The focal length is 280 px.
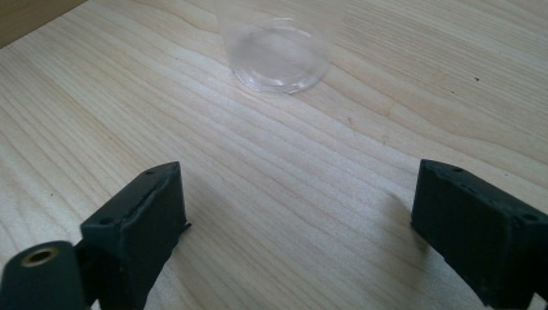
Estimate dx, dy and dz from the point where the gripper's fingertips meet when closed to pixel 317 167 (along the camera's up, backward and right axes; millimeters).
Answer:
(2, 2, 8)

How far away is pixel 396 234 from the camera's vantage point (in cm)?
9.7

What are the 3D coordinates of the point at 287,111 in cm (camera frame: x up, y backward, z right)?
(1.9, -12.3, 0.6)

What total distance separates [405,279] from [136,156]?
4.25 inches

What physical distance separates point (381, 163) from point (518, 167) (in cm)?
5.4

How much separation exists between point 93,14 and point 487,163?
0.208m

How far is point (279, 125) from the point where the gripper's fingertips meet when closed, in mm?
21

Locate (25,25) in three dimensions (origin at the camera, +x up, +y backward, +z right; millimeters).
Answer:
(68, -146, -129)

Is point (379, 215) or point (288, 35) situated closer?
point (379, 215)

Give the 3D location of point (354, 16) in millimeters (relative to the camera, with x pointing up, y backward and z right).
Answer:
(77, -155, 45)

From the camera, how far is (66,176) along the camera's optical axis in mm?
109

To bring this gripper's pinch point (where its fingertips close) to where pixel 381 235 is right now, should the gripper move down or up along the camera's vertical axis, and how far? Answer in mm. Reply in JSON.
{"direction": "down", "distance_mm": 22}

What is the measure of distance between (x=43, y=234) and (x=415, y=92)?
15.9 centimetres

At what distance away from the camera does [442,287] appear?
8.9 centimetres

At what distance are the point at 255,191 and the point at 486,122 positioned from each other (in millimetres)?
104

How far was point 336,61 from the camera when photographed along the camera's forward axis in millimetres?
138

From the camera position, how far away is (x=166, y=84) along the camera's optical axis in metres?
0.131

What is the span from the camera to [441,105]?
4.90 inches

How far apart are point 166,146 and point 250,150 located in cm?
3.5

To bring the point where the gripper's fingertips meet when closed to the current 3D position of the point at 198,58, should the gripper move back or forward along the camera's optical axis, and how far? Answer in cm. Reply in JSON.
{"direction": "forward", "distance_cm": 2.7}

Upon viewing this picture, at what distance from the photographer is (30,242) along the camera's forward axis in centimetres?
9.6

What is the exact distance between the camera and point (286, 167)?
0.110 m

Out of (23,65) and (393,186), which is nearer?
(393,186)

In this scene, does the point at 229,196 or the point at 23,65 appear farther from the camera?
the point at 23,65

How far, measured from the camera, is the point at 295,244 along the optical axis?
0.096 m
